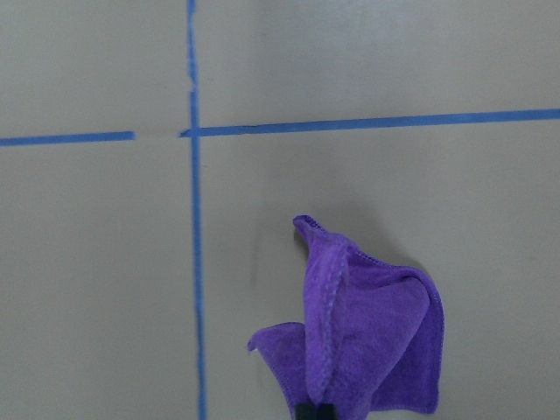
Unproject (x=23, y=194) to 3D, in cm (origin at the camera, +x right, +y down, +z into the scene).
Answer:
(-30.9, -1.7, 48.4)

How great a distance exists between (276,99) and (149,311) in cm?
27.5

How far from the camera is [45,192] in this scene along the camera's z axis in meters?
0.479

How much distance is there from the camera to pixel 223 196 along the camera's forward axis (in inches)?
17.38

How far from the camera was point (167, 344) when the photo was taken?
1.489 ft

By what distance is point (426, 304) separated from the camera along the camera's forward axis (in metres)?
0.383

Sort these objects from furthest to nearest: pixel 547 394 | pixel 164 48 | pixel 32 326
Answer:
pixel 32 326 → pixel 164 48 → pixel 547 394

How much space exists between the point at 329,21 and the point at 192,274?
0.307 m

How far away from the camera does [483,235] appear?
39.8 centimetres

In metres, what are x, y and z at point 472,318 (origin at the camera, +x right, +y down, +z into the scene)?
(0.190, 0.109, 0.400)

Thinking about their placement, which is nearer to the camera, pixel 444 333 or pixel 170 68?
pixel 444 333

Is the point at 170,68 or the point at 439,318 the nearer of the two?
the point at 439,318

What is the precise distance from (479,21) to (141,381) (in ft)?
1.720

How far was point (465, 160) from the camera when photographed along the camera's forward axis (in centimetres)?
40.0

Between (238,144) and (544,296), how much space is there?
1.119ft

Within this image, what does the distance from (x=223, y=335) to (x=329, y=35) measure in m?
0.340

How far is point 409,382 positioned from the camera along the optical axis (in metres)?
0.398

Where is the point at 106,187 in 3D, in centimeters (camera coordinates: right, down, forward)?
(-20.1, -2.4, 46.5)

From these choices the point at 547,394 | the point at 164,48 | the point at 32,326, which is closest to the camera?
the point at 547,394

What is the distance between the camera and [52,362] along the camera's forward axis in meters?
0.479

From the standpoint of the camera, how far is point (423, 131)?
40.6 centimetres

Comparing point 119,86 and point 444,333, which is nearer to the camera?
point 444,333

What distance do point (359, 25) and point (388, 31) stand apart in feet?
0.098
